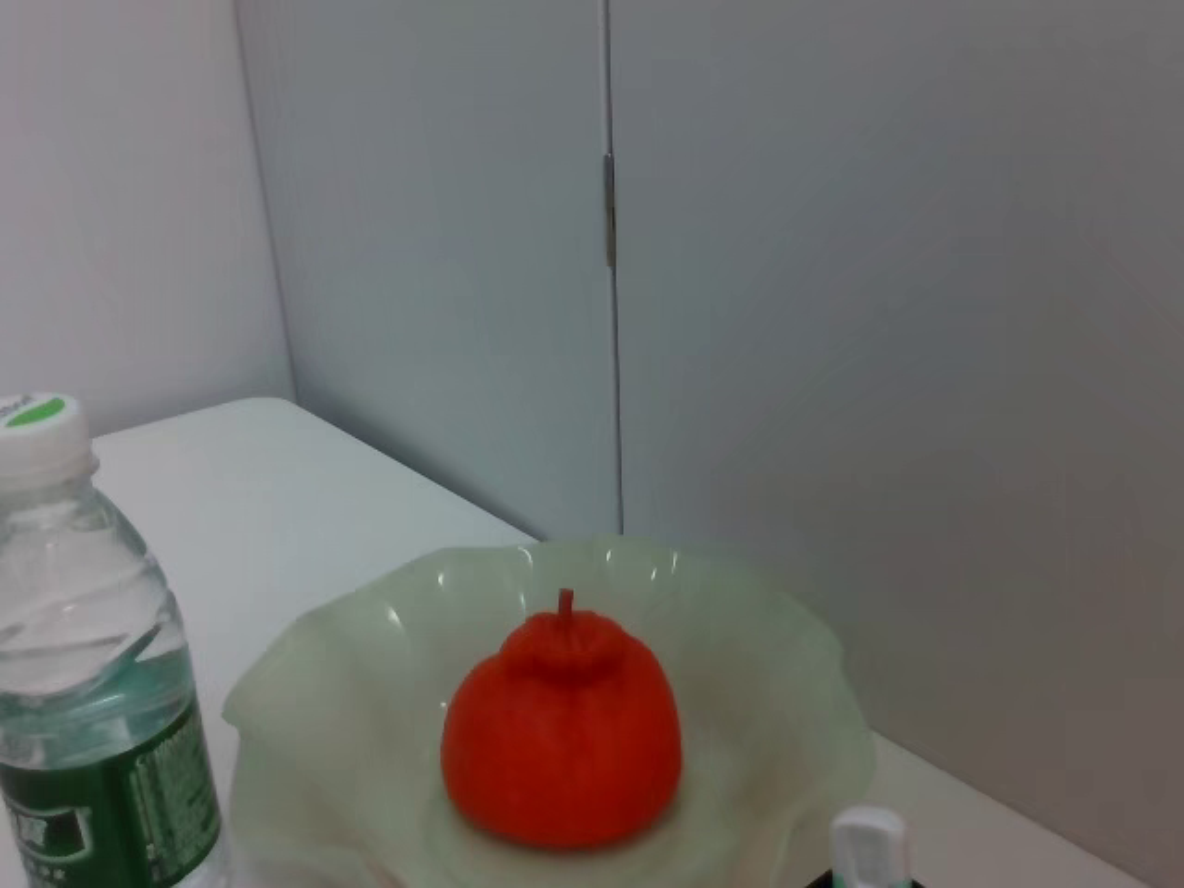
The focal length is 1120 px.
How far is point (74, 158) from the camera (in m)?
0.720
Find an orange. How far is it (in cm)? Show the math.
Position in the image: (559, 727)
Edge pixels: (477, 827), (656, 658)
Size in pixels = √((656 - 477)² + (827 - 658)²) = 246 px
Physical size ≈ 8.5 cm
Distance from the camera = focal length × physical size / size in pixels = 1120 × 8.5 / 246 = 38.7 cm
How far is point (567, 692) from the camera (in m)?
0.383
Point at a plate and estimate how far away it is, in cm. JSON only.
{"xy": [814, 690], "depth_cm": 40.1}
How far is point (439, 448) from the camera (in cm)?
68.7
